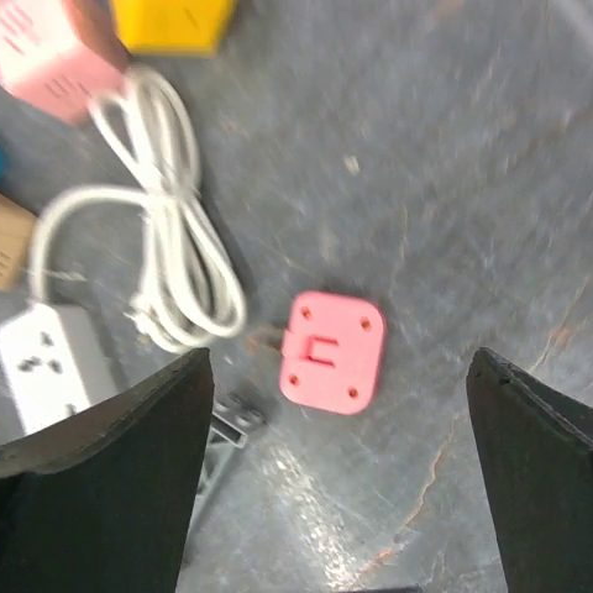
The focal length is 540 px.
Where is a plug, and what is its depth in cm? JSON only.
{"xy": [331, 352], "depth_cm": 30.7}
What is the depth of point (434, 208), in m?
0.315
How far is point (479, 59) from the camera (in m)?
0.314
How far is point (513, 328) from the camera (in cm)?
30.1
